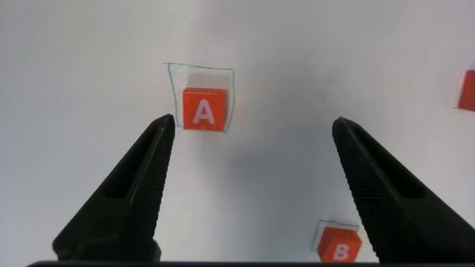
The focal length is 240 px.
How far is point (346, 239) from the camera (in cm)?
21.3
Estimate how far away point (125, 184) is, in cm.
8.4
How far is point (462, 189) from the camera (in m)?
0.213
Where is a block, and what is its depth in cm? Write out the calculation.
Pixel: (203, 100)
Edges: (183, 108), (225, 110)
Apparent size = sqrt((225 - 183)**2 + (110 - 108)**2) = 42 px
Actual size ~ 3.0 cm
Depth = focal length * actual size / apparent size = 240 * 3.0 / 42 = 17.1 cm
